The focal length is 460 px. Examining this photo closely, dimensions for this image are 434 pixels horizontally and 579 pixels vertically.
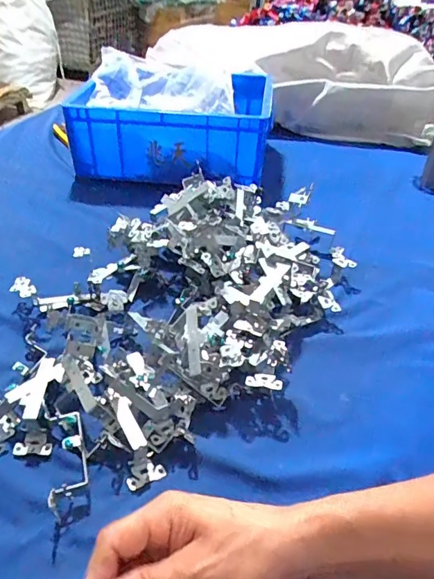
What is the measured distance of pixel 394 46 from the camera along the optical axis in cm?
94.8

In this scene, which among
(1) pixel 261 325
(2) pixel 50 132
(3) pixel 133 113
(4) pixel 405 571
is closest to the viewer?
(4) pixel 405 571

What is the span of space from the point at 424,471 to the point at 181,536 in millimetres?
243

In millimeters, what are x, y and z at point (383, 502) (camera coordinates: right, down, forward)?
(114, 146, 313)

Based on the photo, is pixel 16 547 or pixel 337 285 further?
pixel 337 285

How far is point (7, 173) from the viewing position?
815 millimetres

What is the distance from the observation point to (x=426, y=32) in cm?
155.3

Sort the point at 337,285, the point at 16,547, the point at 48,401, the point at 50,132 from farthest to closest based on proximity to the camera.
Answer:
1. the point at 50,132
2. the point at 337,285
3. the point at 48,401
4. the point at 16,547

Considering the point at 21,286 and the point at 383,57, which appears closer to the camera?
the point at 21,286

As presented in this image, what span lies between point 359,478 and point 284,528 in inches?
4.94

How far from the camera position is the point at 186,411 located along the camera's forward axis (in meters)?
0.406

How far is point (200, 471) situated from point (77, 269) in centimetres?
31.6

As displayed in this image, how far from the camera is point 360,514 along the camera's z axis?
30.2cm

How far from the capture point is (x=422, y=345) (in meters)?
0.518

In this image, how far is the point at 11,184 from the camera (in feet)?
2.577

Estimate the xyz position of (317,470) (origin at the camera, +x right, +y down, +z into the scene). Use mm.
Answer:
(87, 158, 396)

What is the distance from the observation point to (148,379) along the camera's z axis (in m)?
0.424

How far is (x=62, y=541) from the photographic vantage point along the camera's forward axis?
33.9cm

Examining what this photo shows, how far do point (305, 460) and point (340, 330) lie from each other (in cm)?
17.5

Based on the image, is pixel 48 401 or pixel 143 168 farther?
pixel 143 168

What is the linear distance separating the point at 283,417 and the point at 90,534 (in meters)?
0.198

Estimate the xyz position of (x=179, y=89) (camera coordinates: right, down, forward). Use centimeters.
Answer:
(-6.8, -35.8, 83.6)
